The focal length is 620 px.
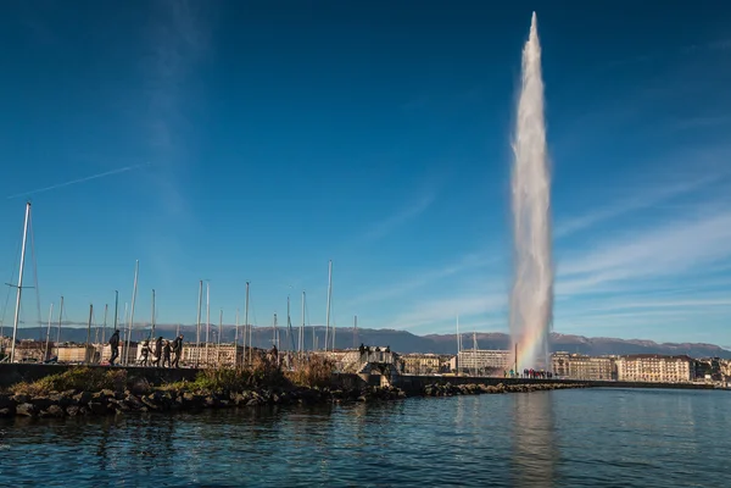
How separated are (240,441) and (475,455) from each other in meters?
10.2

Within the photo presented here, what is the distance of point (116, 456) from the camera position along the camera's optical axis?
22.0m

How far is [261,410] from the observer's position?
41906mm

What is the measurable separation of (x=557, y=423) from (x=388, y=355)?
3239 centimetres

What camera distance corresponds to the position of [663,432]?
39.2 meters

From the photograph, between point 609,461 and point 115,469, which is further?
point 609,461

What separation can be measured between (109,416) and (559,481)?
2454 centimetres

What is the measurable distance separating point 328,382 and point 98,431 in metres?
33.2

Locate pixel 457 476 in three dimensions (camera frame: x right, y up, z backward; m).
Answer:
(3.10, -7.81, -20.72)

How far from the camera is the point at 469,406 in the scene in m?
57.4

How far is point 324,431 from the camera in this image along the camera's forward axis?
32312mm

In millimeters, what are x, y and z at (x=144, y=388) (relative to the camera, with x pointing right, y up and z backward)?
(-14910, -9735, -41500)

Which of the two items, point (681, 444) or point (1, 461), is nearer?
point (1, 461)

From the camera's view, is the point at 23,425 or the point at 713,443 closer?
the point at 23,425

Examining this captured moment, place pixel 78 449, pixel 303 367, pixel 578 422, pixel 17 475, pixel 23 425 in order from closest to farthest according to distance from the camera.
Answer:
pixel 17 475 < pixel 78 449 < pixel 23 425 < pixel 578 422 < pixel 303 367

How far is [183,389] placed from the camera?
44.0 m

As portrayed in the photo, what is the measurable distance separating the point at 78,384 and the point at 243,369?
15.3 metres

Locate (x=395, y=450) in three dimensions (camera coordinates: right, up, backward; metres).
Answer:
(1.29, -8.90, -26.52)

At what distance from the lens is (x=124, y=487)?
17.8 metres

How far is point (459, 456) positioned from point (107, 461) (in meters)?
13.4

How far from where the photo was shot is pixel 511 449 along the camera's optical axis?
2789 cm

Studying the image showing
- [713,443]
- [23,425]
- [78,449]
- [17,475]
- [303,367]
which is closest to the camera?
[17,475]

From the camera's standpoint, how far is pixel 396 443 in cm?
2886
